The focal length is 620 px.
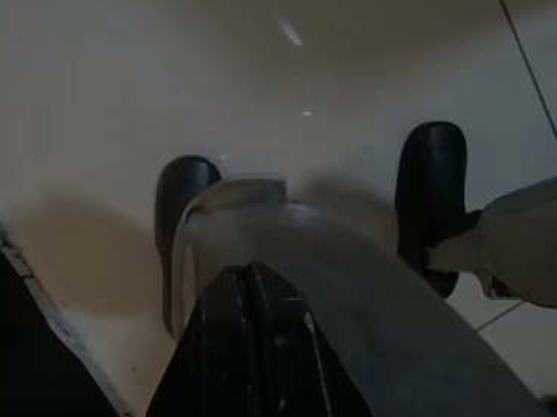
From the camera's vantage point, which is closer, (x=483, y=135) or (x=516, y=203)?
(x=516, y=203)

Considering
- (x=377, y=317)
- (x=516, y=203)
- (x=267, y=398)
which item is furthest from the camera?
(x=516, y=203)

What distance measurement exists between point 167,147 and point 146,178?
0.036m

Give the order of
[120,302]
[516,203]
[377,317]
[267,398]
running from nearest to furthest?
[267,398]
[377,317]
[516,203]
[120,302]

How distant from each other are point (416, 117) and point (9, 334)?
46.2 cm

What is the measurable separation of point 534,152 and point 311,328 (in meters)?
0.669

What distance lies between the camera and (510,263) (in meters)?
0.456

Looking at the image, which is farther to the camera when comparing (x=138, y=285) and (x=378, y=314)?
(x=138, y=285)

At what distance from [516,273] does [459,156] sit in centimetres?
22.4

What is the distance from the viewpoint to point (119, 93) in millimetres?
574

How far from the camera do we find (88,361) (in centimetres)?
59.8

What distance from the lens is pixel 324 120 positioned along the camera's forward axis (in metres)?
0.632

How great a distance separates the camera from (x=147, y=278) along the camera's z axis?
603mm

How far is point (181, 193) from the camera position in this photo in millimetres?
581

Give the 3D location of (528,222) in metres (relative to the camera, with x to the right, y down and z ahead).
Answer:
(0.165, 0.010, 0.433)

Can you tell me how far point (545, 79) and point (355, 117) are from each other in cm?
20.9

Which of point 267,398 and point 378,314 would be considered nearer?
point 267,398

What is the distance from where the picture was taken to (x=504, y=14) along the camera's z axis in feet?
2.168

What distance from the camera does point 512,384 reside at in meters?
0.126

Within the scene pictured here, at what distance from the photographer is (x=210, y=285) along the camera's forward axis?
10.1 centimetres

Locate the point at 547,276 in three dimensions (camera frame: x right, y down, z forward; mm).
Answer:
(168, 43, 409)

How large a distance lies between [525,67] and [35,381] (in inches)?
23.37

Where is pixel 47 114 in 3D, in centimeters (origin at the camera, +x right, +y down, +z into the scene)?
(-21.4, -8.8, 55.9)
